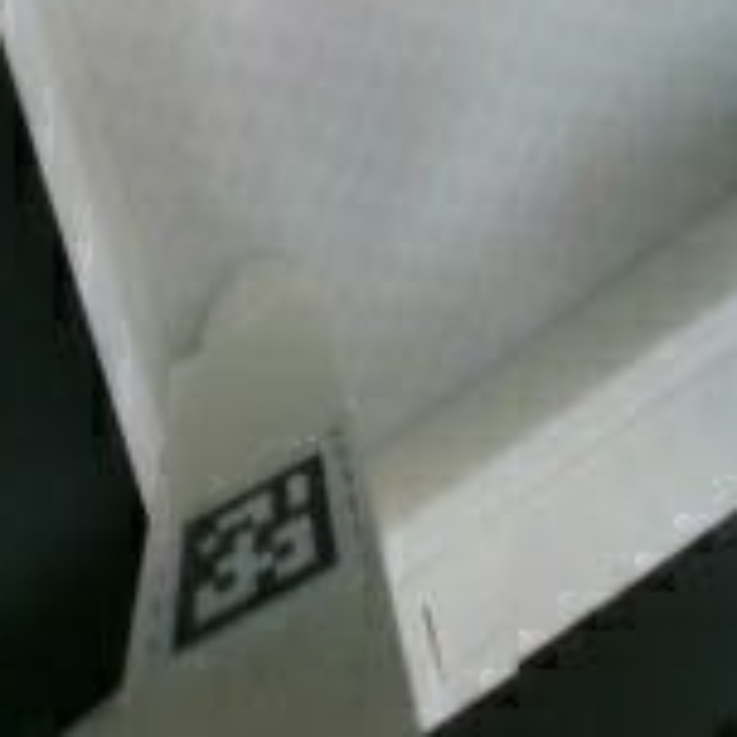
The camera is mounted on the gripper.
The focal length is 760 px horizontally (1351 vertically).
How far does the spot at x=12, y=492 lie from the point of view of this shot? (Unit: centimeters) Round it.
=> 17
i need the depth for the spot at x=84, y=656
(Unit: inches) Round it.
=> 7
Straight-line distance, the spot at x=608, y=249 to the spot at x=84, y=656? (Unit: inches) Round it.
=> 5
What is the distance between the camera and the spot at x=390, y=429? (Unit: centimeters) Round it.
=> 18
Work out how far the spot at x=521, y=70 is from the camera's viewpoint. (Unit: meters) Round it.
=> 0.17
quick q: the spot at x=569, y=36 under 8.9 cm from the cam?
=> no
